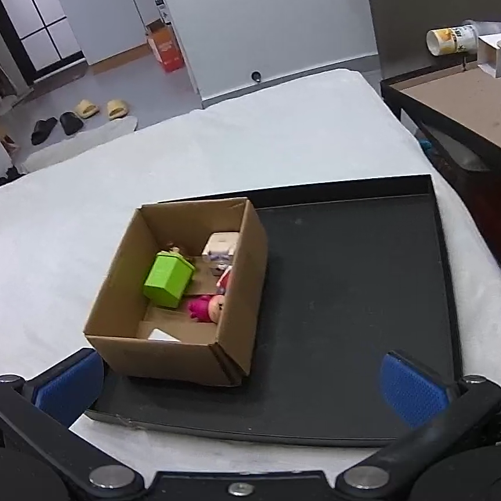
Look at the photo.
Which is the more distant of the shallow black tray located at (350, 307) and the brown cardboard box located at (169, 359)?
Options: the brown cardboard box | the shallow black tray
Answer: the shallow black tray
What's the span of the green block located at (166, 278) along its longest direction?
Options: 11.0cm | 7.2cm
Answer: 7.2cm
From this photo, how wide is the green block located at (166, 278)?
Options: 5.1cm | 9.3cm
Answer: 5.1cm
Work out how far the small white toy located at (220, 246) is from the camera's viewpoint.
Options: 24.8cm | 53.1cm
Answer: 53.1cm
